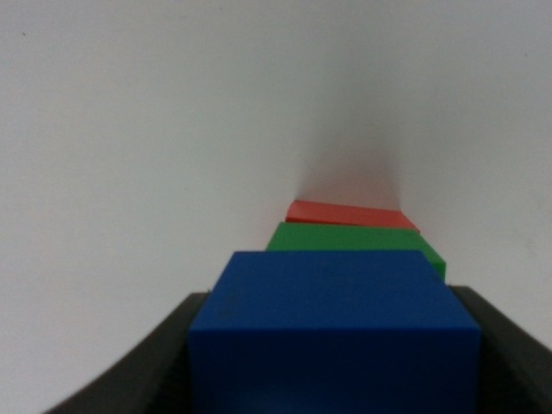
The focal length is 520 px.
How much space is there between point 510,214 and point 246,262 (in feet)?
0.47

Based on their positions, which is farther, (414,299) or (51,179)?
(51,179)

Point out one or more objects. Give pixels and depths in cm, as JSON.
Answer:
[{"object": "blue cube", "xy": [334, 334], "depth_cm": 9.9}]

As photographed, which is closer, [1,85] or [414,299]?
[414,299]

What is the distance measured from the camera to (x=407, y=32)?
0.22 meters

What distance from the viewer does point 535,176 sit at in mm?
225

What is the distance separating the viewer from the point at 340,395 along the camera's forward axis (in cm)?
10.0

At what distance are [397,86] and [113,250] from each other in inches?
5.65

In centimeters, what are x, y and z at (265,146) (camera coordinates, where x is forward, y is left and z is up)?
(22.7, 0.5, 2.6)

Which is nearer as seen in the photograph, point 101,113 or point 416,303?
point 416,303

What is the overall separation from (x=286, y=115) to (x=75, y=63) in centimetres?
9.3

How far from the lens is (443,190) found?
22.6 cm

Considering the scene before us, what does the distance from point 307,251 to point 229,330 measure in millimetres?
49

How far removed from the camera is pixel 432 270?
0.13 meters

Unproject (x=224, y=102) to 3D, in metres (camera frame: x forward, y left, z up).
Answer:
(0.227, 0.022, 0.045)

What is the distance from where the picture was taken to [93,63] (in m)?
0.23

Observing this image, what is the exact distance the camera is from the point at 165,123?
0.23m

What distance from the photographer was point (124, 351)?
0.24 meters
